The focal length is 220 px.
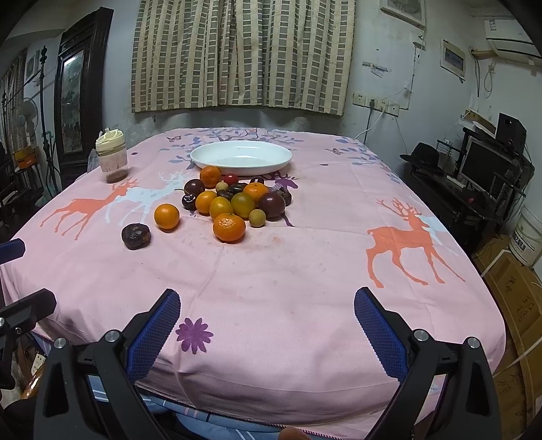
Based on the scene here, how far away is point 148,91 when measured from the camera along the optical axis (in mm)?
1117

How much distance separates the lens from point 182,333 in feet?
0.505

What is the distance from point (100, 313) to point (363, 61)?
1.601 m

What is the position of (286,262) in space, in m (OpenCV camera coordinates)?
(0.018, 0.051, 0.258)

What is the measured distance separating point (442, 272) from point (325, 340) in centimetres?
22.9

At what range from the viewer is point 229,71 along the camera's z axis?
1.051 meters

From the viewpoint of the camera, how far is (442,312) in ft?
0.604

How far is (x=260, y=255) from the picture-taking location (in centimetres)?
26.4

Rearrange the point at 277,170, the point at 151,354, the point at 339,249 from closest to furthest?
the point at 151,354, the point at 339,249, the point at 277,170

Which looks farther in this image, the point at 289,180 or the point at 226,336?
the point at 289,180

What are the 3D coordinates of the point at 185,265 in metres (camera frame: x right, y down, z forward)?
(-0.100, 0.053, 0.238)

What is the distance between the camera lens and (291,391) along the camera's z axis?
13.2cm

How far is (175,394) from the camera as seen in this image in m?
0.137

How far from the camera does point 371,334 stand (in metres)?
0.082

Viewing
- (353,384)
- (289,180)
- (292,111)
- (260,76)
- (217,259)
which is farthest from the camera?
(292,111)

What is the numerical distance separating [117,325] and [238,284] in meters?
0.134

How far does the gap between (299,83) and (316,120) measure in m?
0.274

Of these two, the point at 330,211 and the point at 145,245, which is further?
the point at 330,211

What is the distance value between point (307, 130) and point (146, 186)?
115.3 cm

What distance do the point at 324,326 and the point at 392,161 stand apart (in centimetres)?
151.3

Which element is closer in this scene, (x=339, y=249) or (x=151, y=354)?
(x=151, y=354)

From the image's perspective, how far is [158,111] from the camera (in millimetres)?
1266

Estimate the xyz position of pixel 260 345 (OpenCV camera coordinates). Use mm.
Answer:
(-8, 102, 155)
